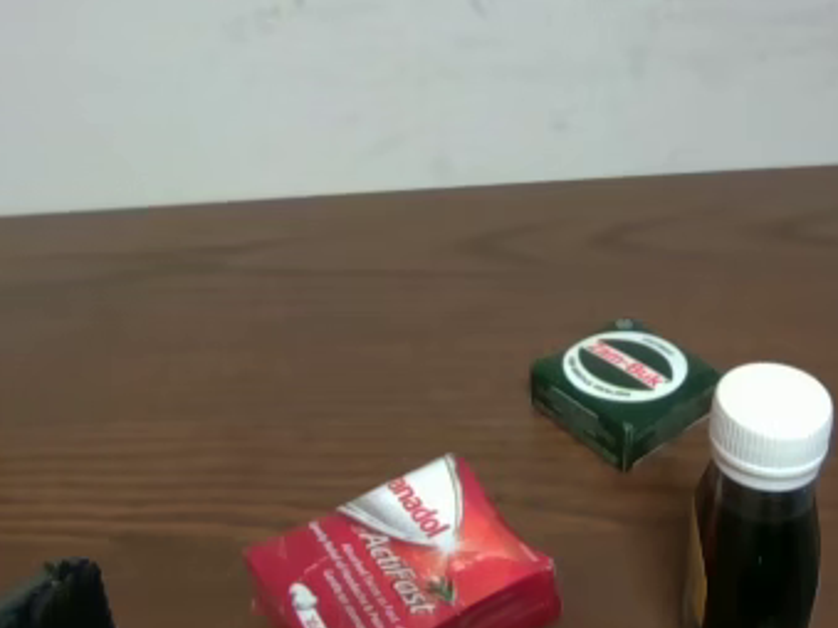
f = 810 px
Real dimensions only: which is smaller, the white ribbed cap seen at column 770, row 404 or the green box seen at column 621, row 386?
The white ribbed cap
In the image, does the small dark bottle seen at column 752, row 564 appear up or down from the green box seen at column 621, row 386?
Down
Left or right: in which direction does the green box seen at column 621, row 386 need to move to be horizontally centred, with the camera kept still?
Left
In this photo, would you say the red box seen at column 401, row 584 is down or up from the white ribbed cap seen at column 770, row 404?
Down
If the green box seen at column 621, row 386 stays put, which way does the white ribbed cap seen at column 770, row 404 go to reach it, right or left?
Left
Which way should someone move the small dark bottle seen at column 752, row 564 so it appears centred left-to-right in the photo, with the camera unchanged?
Left
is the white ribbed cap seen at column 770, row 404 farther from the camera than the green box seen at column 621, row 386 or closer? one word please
Closer
